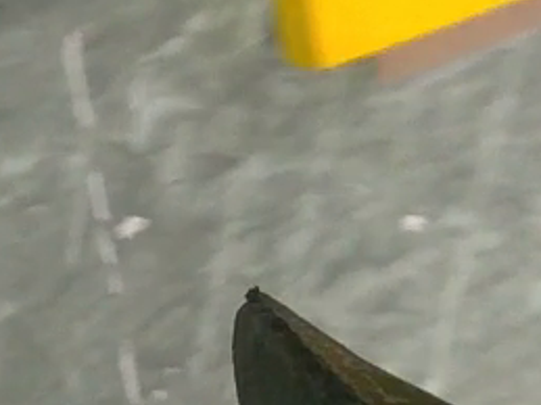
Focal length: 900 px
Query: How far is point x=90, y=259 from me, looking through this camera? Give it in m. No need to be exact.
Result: Roughly 0.28m.
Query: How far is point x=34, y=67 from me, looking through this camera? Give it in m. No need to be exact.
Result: Roughly 0.25m.
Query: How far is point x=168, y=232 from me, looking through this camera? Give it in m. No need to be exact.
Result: Roughly 0.29m.
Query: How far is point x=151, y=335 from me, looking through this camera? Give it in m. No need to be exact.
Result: Roughly 0.29m.
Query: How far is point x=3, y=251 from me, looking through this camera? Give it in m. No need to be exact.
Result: Roughly 0.26m.
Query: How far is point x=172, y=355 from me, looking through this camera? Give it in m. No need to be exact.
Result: Roughly 0.30m.
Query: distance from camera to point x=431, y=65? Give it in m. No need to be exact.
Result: Maybe 0.33m.
